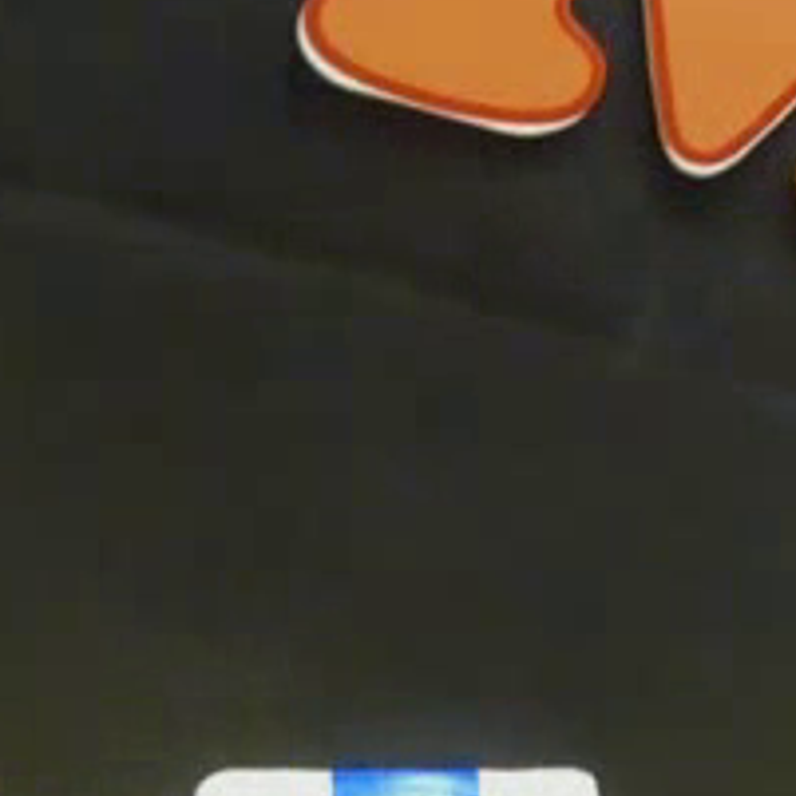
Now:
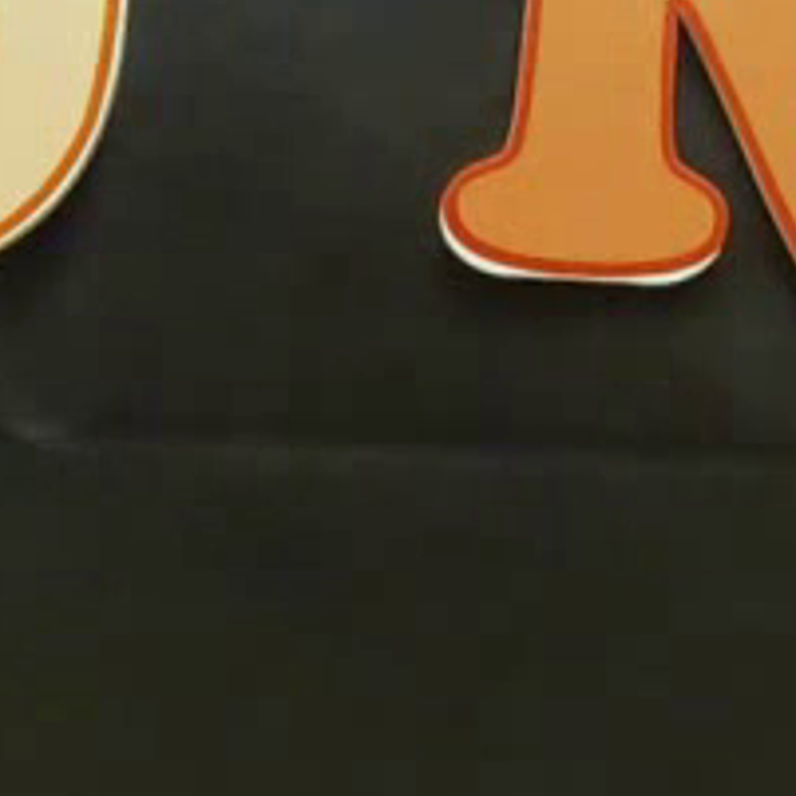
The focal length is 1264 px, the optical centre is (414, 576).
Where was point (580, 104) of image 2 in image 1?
out of view
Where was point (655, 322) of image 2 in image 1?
[498, 172]
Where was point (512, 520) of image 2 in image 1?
[289, 336]
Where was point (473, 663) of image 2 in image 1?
[214, 466]
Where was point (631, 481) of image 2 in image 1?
[420, 323]
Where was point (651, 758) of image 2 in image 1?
[366, 592]
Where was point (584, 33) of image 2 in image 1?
out of view
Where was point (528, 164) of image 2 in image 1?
out of view
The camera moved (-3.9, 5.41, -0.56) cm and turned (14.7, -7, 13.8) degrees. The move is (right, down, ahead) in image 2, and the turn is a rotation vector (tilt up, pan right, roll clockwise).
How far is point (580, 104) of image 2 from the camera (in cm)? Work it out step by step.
Match in image 1: out of view, so can't triangulate
Depth by eye ≈ 49.7 cm
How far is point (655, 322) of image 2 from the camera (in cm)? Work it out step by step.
Match in image 1: (498, 172)
Lens distortion: too large to triangulate
Depth by eye ≈ 51.3 cm
